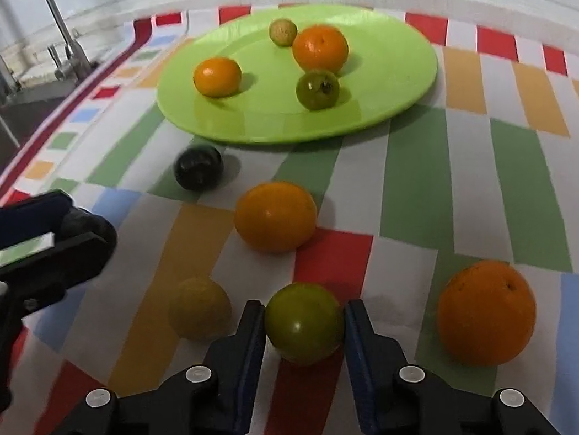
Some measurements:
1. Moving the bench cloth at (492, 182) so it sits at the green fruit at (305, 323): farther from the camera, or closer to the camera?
Closer.
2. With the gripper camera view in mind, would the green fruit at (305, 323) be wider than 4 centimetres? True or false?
False.
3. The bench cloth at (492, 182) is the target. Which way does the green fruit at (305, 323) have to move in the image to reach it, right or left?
Right.
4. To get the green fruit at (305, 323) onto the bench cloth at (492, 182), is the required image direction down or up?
Up.
